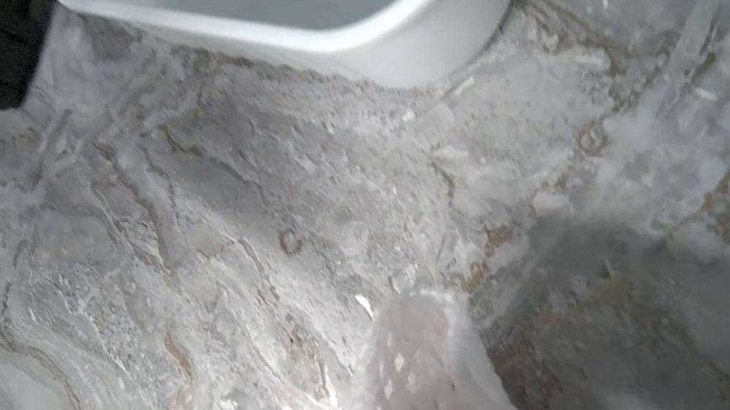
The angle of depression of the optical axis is 58 degrees.
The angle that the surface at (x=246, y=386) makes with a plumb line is 90 degrees.
